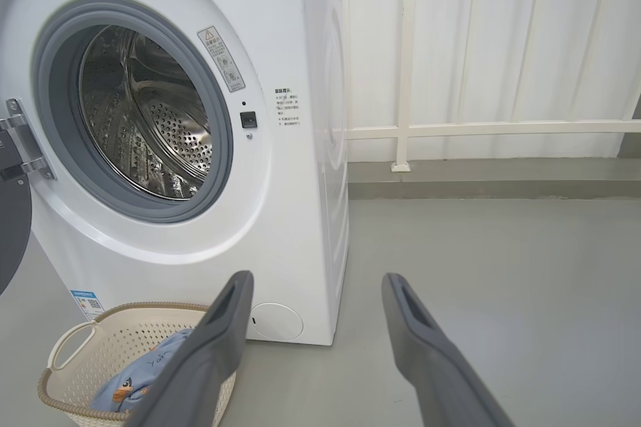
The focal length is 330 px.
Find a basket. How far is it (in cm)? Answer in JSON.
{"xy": [132, 328], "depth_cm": 64.5}
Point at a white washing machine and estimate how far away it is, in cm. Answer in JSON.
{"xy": [223, 146], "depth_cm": 47.8}
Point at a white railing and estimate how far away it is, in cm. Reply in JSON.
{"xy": [403, 131], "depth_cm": 119.1}
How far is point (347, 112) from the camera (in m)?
1.243
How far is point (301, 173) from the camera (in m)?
0.461
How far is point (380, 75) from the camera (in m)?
1.160
